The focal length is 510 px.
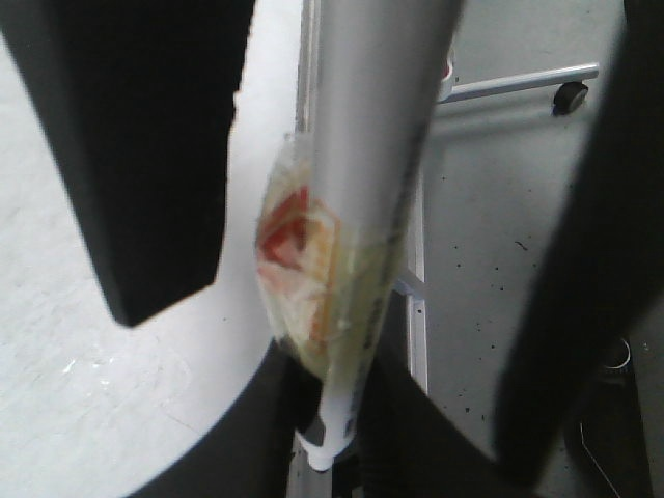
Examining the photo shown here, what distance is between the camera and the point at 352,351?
98mm

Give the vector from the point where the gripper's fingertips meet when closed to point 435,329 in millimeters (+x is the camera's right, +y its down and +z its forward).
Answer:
(198, 162, 870)

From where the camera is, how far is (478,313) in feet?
3.176

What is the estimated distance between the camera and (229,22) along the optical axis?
8.4 cm

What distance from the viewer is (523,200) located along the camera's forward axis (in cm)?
100.1

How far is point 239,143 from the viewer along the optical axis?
0.215m

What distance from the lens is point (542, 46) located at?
1.051 metres

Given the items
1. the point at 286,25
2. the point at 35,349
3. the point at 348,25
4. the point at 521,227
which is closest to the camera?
the point at 348,25

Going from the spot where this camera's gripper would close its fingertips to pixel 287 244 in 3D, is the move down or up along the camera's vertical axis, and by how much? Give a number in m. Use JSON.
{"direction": "up", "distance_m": 0.030}

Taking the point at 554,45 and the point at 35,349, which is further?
the point at 554,45

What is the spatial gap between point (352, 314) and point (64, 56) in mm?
62

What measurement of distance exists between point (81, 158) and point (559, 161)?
1036mm

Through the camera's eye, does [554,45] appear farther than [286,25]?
Yes

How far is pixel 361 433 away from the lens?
104mm

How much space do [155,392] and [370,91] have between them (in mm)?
153

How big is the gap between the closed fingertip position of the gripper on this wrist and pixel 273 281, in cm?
2.7

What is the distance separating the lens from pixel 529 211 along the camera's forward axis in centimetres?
99.0

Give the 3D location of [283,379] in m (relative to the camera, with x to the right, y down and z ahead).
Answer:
(-0.009, 0.027, 0.091)

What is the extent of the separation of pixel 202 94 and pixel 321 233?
3.0cm

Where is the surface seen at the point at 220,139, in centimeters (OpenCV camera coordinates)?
(-1.9, -1.5, 8.9)

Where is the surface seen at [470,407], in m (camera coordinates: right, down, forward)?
(0.252, 0.327, 0.940)

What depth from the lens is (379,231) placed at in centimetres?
8.5

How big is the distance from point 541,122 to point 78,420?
3.380 ft

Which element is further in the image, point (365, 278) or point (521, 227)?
point (521, 227)

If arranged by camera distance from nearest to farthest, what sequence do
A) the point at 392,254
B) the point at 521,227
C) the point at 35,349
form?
the point at 392,254 → the point at 35,349 → the point at 521,227

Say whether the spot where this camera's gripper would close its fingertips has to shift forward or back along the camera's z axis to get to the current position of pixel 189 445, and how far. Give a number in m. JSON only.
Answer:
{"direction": "forward", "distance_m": 0.068}

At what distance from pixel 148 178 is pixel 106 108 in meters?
0.013
